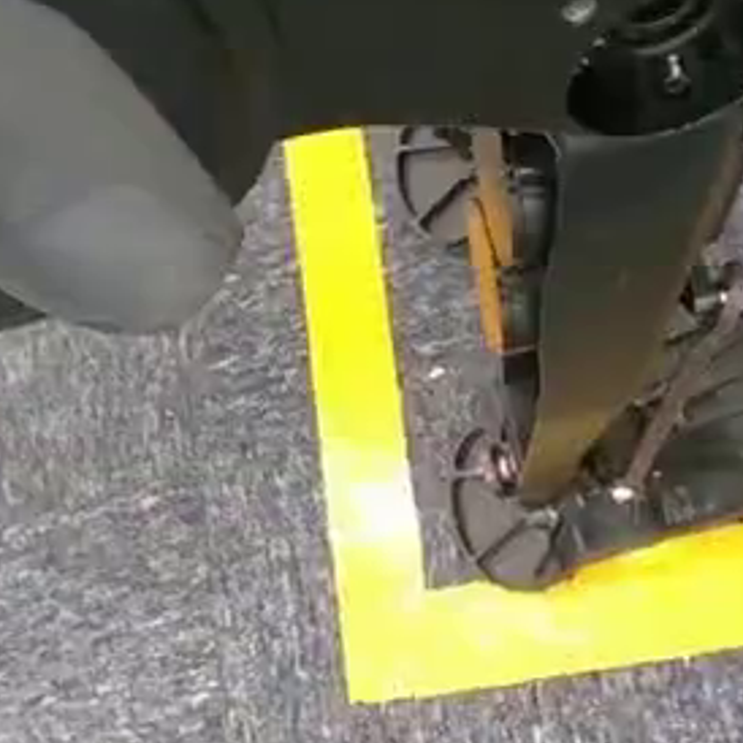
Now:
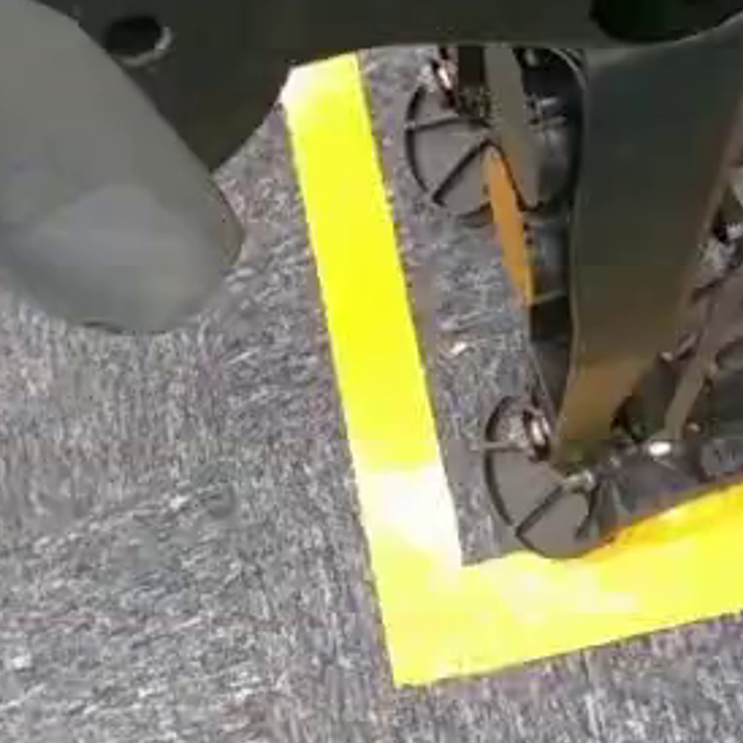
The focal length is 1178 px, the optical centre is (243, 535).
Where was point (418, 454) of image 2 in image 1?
[390, 471]
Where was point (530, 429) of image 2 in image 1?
[497, 464]
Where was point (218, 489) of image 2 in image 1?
[189, 493]
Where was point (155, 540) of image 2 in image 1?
[124, 538]
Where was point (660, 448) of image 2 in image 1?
[623, 493]
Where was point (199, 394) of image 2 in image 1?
[177, 397]
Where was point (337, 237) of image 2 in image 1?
[324, 252]
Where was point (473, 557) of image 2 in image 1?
[434, 582]
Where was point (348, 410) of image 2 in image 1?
[322, 426]
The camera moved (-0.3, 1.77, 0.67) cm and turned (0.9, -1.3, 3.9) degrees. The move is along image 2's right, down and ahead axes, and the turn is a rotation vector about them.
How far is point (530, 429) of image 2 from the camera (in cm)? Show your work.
Match in image 1: (497, 464)
Lens distortion: small
Corrected for the turn = (497, 464) rotated by (-0.9, 1.3, -3.9) degrees = (520, 464)
Shift in y = 464 - 429 = 35 px
Pixels from centre = 464 - 535 = -71 px
Depth = (focal length × move down - pixels from centre × move ahead) / shift = (1178 × 1.77 - (-71) × 0.67) / 35 = (2085.06 - (-47.57)) / 35 = 2132.63 / 35 = 60.9 cm
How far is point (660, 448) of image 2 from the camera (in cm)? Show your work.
Match in image 1: (623, 493)
Lens distortion: small
Corrected for the turn = (623, 493) rotated by (-0.9, 1.3, -3.9) degrees = (649, 484)
Shift in y = 484 - 448 = 36 px
Pixels from centre = 484 - 535 = -51 px
Depth = (focal length × move down - pixels from centre × move ahead) / shift = (1178 × 1.77 - (-51) × 0.67) / 36 = (2085.06 - (-34.17)) / 36 = 2119.23 / 36 = 58.9 cm
